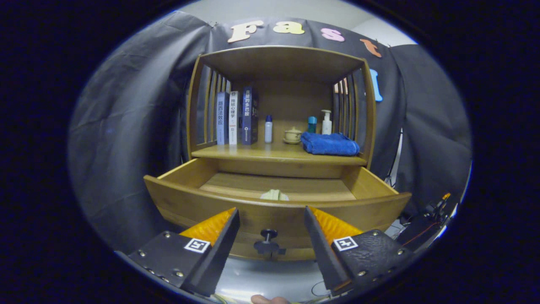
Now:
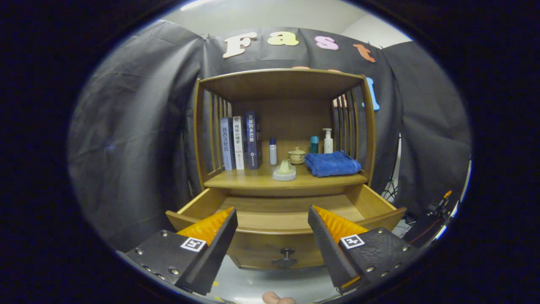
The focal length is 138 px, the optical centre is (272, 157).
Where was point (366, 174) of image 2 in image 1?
[365, 158]
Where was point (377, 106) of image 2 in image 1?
[379, 98]
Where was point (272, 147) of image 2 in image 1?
[268, 124]
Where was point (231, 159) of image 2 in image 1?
[225, 133]
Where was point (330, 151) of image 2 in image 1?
[327, 132]
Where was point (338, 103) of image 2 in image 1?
[340, 89]
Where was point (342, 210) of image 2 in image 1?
[337, 196]
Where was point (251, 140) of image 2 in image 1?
[246, 114]
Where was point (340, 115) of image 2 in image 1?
[341, 100]
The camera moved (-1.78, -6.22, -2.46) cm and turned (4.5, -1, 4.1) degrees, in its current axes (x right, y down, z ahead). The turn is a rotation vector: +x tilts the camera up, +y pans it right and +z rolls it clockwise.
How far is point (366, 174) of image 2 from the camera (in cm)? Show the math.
In image 1: (365, 158)
Lens distortion: too large to triangulate
Depth by eye ≈ 37.3 cm
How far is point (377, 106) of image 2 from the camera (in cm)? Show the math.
In image 1: (379, 98)
Lens distortion: too large to triangulate
Depth by eye ≈ 69.2 cm
